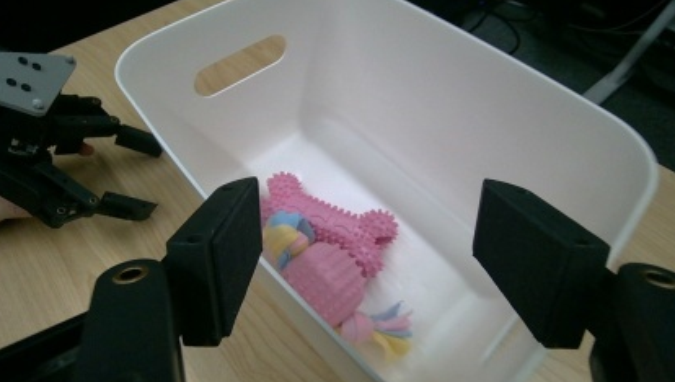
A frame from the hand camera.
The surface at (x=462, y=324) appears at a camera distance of two hundred fifty-eight millimetres.
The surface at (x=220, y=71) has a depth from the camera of four hundred twenty millimetres.
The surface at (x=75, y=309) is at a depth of two hundred seventy-two millimetres.
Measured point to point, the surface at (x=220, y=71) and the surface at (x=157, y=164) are one hundred forty-two millimetres apart.
